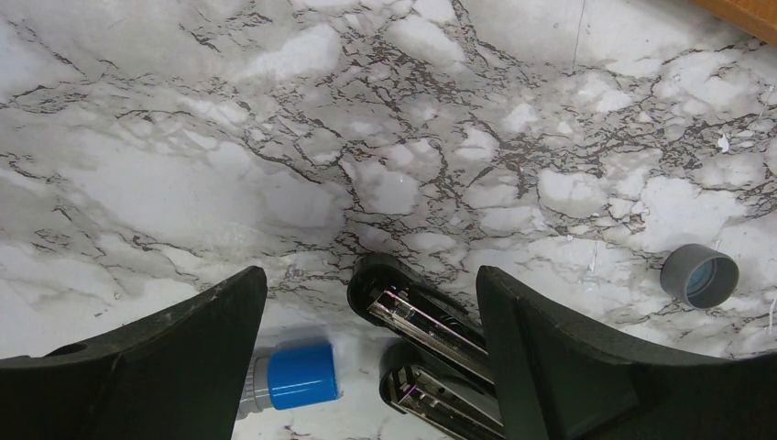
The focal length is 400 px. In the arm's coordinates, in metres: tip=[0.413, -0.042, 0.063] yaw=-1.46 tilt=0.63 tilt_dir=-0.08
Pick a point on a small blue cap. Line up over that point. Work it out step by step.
Small blue cap: at (300, 367)
Going straight down, the gripper lands at: (363, 239)
Gap right in the picture ≈ -0.033 m
Gap up in the picture ≈ -0.058 m
Picture right, in the arm's axes = (cos(yaw), sin(yaw)) = (cos(-1.46), sin(-1.46)) = (0.111, -0.994)
Picture up, in the arm's axes = (-sin(yaw), cos(yaw)) = (0.994, 0.111)
Move = gap right * picture right + gap up * picture up = -0.033 * (0.111, -0.994) + (-0.058) * (0.994, 0.111) = (-0.061, 0.026) m
New position = tip + move = (0.413, -0.042) + (-0.061, 0.026) = (0.352, -0.016) m
Distance to move = sqrt((-0.061)^2 + 0.026^2) = 0.066 m
Lined up before moving (within 0.02 m)? 0.066 >= 0.02, so no
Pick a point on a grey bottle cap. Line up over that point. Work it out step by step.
Grey bottle cap: at (700, 272)
Going straight down, the gripper lands at: (363, 239)
Gap right in the picture ≈ 0.188 m
Gap up in the picture ≈ -0.027 m
Picture right, in the arm's axes = (cos(yaw), sin(yaw)) = (cos(-1.46), sin(-1.46)) = (0.111, -0.994)
Picture up, in the arm's axes = (-sin(yaw), cos(yaw)) = (0.994, 0.111)
Move = gap right * picture right + gap up * picture up = 0.188 * (0.111, -0.994) + (-0.027) * (0.994, 0.111) = (-0.006, -0.190) m
New position = tip + move = (0.413, -0.042) + (-0.006, -0.190) = (0.407, -0.232) m
Distance to move = sqrt((-0.006)^2 + (-0.190)^2) = 0.190 m
Lined up before moving (within 0.02 m)? 0.190 >= 0.02, so no
